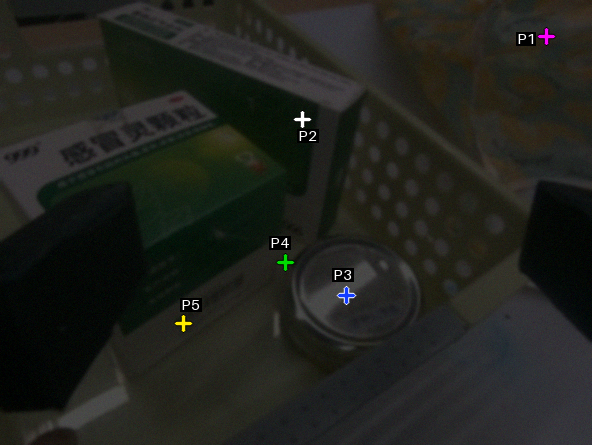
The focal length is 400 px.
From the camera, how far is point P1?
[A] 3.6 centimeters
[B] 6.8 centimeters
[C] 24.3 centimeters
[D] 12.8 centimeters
C
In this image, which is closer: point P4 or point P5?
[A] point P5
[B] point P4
A
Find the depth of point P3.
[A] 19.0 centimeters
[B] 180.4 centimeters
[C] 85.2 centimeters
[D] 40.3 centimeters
A
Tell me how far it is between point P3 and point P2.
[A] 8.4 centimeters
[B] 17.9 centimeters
A
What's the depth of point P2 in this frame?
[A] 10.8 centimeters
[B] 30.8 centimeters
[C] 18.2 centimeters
C
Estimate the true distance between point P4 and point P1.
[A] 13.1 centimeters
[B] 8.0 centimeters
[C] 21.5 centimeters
C
